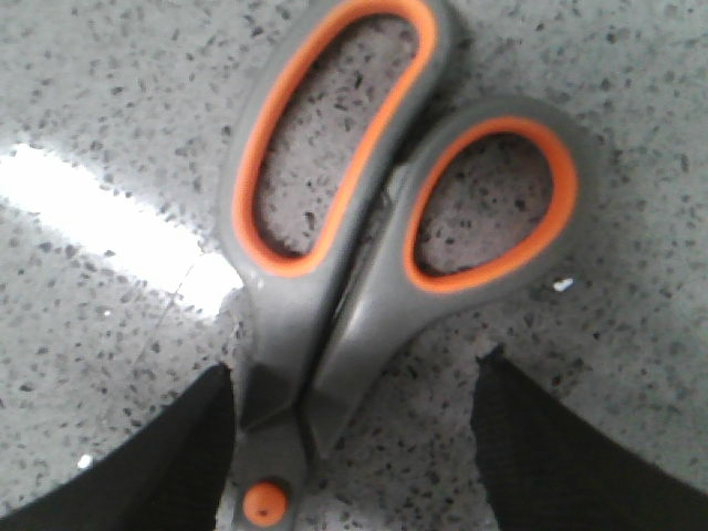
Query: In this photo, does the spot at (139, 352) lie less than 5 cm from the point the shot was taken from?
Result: Nope
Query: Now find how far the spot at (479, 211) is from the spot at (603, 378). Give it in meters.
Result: About 0.052 m
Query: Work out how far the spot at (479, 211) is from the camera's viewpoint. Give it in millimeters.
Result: About 129 mm
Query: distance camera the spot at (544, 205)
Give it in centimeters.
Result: About 12.9 cm
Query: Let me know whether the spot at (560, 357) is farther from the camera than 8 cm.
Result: Yep
